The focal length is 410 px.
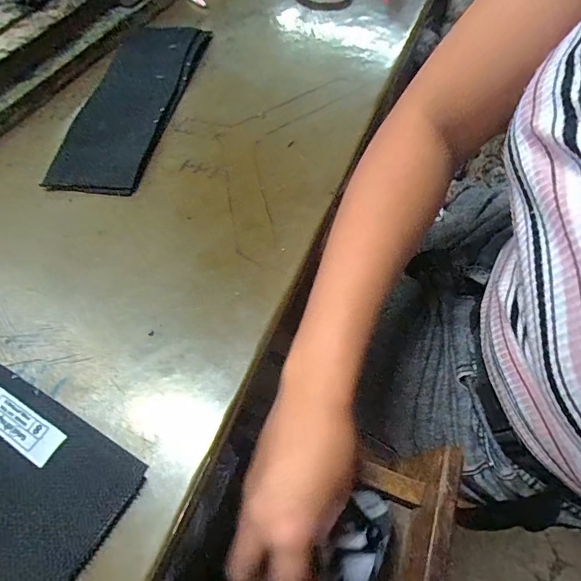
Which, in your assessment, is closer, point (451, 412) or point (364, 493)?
point (364, 493)

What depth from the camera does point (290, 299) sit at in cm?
28.3

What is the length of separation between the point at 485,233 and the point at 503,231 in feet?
0.062

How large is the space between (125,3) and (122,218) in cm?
35.8

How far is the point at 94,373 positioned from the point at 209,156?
0.207 metres

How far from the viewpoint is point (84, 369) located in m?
0.253

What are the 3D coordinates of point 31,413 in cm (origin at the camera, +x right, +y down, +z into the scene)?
(-14.9, 7.1, 23.4)

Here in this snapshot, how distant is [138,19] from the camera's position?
1.647 feet

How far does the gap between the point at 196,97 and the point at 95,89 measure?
123 mm

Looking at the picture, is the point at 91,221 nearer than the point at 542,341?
No

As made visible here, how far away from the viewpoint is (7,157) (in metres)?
0.378

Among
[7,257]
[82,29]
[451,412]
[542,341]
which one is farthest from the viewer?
[82,29]

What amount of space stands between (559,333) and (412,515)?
184mm

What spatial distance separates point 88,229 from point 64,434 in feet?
0.529

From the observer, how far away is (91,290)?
285mm

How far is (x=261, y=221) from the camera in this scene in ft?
1.035

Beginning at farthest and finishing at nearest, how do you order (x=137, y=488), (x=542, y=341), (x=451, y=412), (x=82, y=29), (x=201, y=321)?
(x=82, y=29) > (x=451, y=412) > (x=201, y=321) > (x=137, y=488) > (x=542, y=341)

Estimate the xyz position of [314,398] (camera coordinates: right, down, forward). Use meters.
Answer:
(0.015, 0.067, 0.251)

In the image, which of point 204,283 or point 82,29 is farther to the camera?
point 82,29

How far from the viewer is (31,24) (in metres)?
0.434

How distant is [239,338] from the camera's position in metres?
0.265

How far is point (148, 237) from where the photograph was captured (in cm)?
31.0

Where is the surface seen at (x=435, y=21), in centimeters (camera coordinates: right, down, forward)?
(22.2, -41.0, 62.1)
